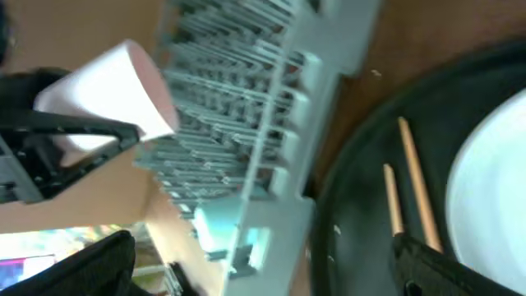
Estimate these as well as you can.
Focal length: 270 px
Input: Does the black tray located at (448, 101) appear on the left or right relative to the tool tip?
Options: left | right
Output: right
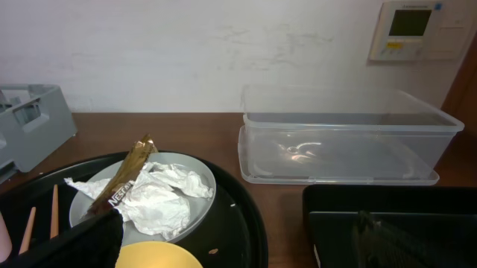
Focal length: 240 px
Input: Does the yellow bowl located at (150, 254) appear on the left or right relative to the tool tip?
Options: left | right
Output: left
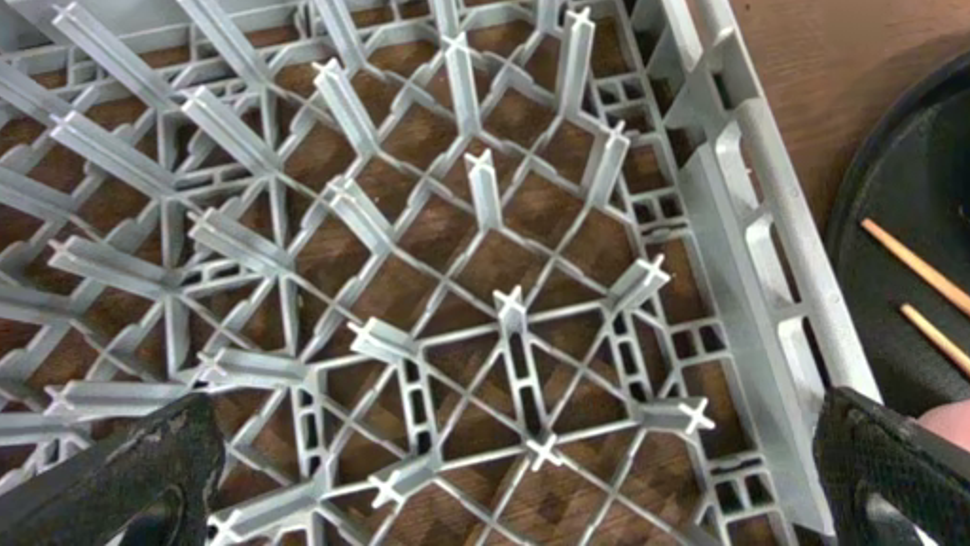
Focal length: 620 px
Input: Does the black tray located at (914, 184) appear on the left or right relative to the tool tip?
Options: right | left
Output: right
